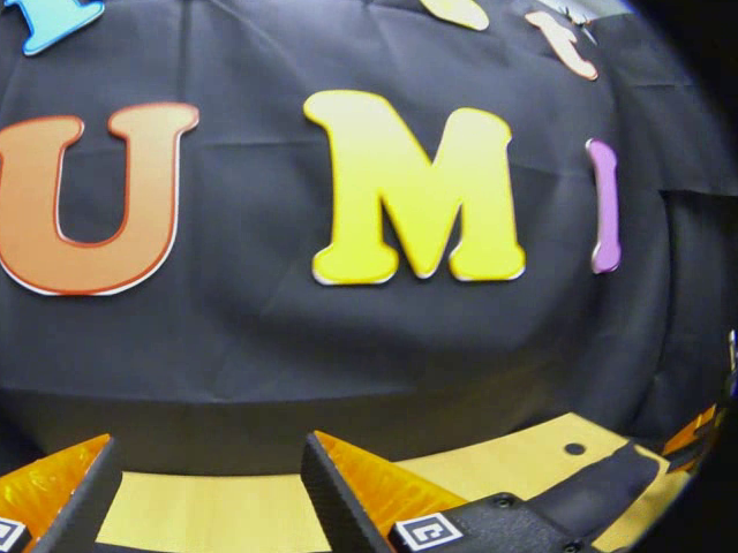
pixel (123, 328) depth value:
30 cm
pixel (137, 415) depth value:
32 cm
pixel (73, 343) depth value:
28 cm
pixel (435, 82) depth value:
41 cm
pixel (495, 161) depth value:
44 cm
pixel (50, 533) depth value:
4 cm
